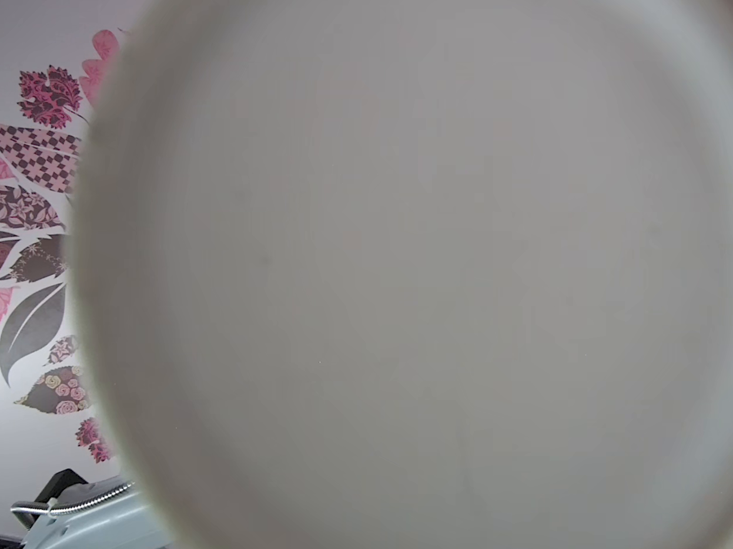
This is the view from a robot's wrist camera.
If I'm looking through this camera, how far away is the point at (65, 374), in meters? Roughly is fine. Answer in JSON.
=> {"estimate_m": 0.71}
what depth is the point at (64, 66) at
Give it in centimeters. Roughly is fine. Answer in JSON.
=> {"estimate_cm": 66}
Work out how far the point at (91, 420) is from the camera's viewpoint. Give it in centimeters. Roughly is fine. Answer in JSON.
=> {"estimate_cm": 73}
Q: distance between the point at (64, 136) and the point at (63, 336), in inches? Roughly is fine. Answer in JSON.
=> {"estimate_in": 12}
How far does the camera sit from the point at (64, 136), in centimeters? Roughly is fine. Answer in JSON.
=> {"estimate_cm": 67}
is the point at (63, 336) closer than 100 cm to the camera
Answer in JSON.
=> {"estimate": true}
